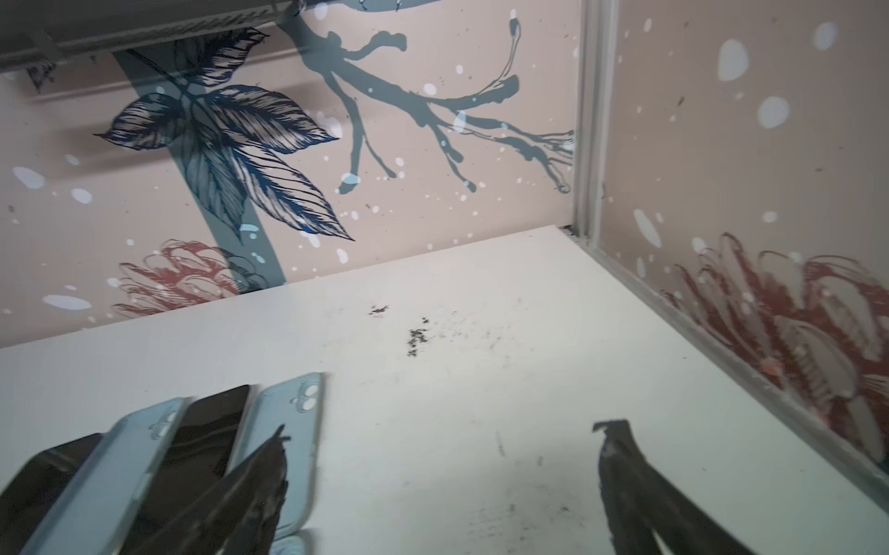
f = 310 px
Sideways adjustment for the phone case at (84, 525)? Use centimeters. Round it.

31 cm to the left

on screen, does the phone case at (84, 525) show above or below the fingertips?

below

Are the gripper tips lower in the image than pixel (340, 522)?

no

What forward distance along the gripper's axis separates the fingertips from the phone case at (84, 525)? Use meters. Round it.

~0.09 m

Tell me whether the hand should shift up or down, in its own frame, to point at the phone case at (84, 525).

down

